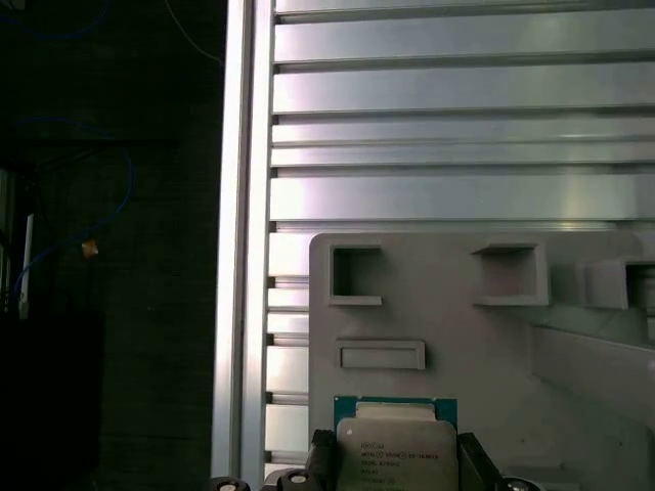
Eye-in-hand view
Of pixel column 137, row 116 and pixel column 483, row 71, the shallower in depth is pixel column 483, row 71.
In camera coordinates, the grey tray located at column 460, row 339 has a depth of 264 millimetres.
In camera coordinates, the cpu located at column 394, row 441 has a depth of 124 millimetres.
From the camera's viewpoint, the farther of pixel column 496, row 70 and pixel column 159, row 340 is pixel column 159, row 340.
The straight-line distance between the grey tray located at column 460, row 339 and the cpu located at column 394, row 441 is 155 millimetres.
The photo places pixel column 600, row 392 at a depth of 182 millimetres.
